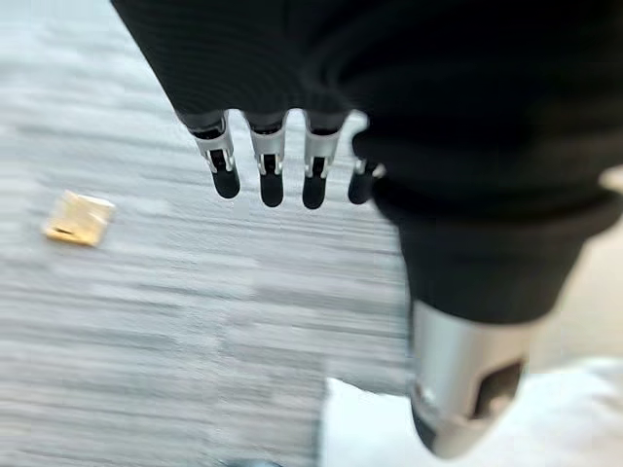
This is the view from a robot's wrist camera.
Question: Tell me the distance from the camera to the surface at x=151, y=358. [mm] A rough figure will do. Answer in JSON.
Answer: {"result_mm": 530}

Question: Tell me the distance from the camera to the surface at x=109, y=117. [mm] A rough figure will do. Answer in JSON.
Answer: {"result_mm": 739}

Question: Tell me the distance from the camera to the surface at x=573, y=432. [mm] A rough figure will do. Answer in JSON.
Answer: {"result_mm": 223}

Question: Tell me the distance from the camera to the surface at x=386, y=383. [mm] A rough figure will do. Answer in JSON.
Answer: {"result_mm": 562}

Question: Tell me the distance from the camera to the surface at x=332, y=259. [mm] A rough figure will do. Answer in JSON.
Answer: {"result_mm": 661}

